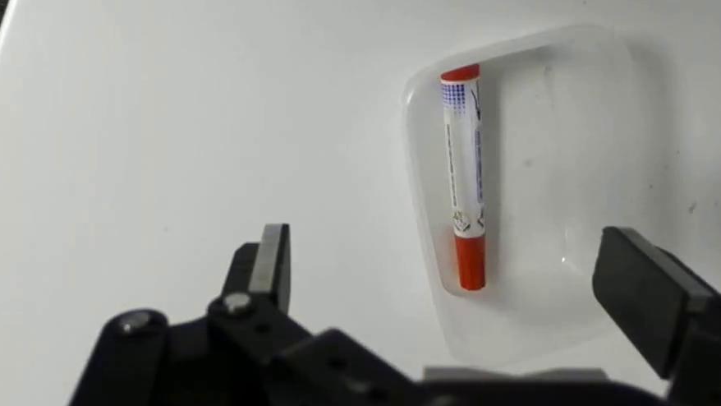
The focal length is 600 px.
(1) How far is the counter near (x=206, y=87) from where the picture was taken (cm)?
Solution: The counter near (x=206, y=87) is at a depth of 29.4 cm.
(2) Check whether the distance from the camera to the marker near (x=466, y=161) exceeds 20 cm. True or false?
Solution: True.
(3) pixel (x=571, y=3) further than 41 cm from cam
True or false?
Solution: False.
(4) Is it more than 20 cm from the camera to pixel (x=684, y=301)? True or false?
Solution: False.
